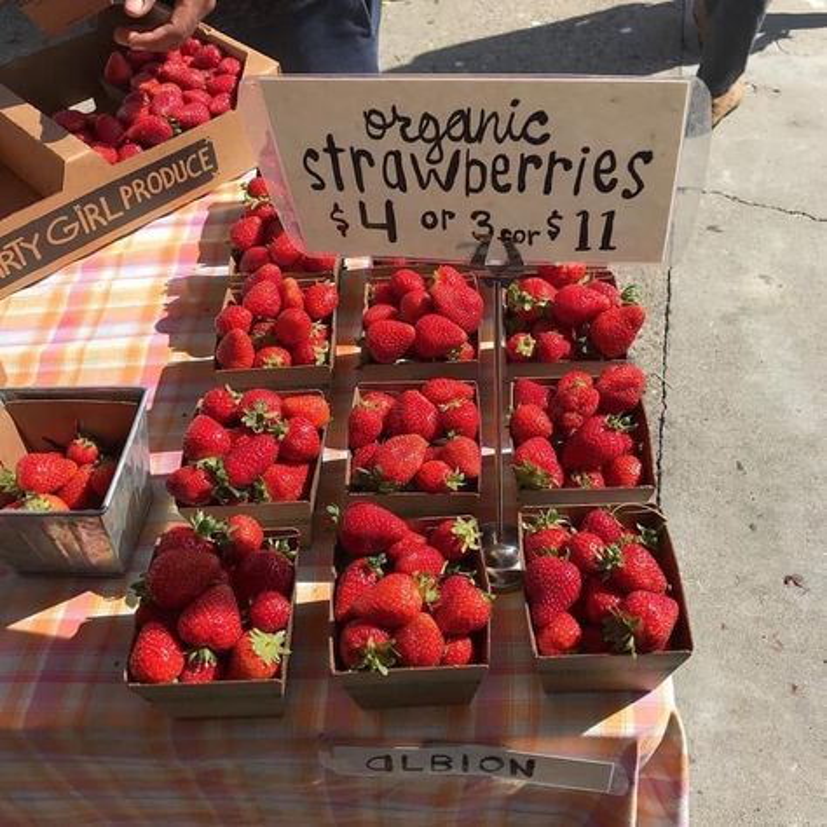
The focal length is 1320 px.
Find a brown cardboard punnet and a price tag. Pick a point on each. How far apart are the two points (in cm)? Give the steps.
Brown cardboard punnet: pixel (616, 663), depth ≈ 87.3 cm
Price tag: pixel (478, 163), depth ≈ 86.3 cm
Difference in the image plane ≈ 34.2 cm
Depth difference = 87.3 − 86.3 = 1.0 cm
Straight-line distance = √(difference in the image plane² + depth difference²) = √(34.2² + 1.0²) = 34.2 cm
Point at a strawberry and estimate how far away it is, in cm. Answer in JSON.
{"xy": [642, 623], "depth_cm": 86.6}
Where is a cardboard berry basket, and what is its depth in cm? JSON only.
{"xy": [407, 676], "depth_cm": 86.7}
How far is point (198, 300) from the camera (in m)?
1.274
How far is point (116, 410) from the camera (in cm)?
101.2
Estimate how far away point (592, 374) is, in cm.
106.9
